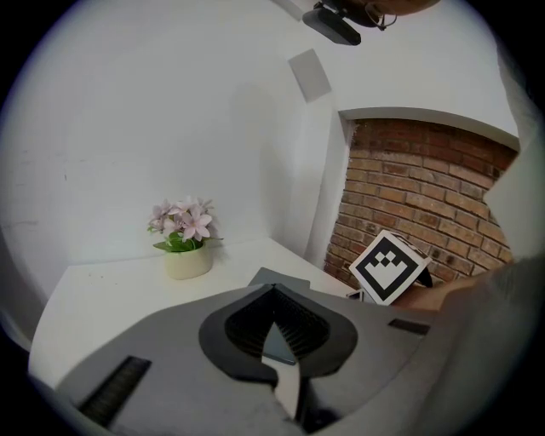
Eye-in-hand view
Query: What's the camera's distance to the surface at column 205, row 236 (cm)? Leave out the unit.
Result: 25.2
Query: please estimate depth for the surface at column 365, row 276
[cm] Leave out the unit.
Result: 12.2
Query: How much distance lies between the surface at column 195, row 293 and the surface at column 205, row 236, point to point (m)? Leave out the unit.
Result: 0.144
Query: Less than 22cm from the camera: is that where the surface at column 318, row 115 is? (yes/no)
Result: no
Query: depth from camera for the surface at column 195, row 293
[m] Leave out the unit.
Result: 0.249
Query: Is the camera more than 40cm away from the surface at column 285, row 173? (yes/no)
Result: yes
